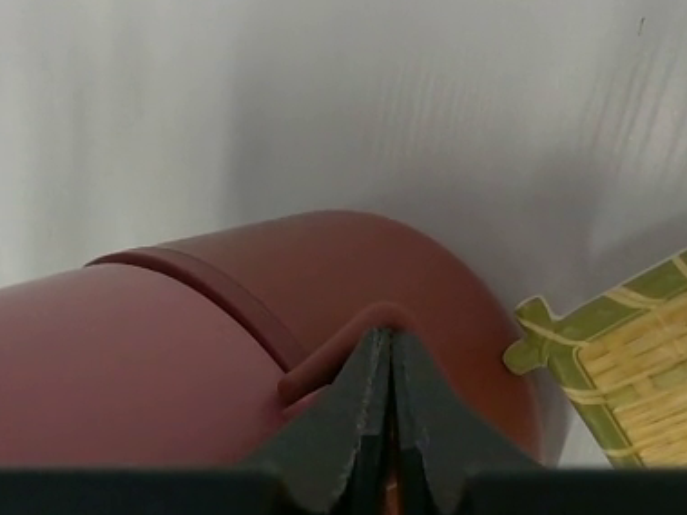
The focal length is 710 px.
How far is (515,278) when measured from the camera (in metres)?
0.225

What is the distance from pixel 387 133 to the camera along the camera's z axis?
0.810ft

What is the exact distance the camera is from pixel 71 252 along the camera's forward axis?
0.410 metres

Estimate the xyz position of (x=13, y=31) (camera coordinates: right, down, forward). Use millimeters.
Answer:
(-180, -124, 400)

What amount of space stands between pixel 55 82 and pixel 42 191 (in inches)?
2.64

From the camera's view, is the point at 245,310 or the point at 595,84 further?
the point at 595,84

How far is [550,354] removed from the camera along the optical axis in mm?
198

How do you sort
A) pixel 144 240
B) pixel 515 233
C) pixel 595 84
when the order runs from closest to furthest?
pixel 595 84, pixel 515 233, pixel 144 240

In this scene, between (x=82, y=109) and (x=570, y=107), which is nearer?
(x=570, y=107)

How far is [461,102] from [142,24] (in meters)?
0.171

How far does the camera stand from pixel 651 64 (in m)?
0.184

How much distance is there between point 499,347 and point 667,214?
62 mm

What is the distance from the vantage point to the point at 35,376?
137 millimetres

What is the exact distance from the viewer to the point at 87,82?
36.3 cm

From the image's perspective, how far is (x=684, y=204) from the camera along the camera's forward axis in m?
0.186

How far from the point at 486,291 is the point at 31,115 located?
0.973 ft

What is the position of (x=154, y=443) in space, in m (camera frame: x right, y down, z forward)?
(-0.036, 0.035, 0.138)

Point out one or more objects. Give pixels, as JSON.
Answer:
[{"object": "lunch box", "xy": [354, 327]}]
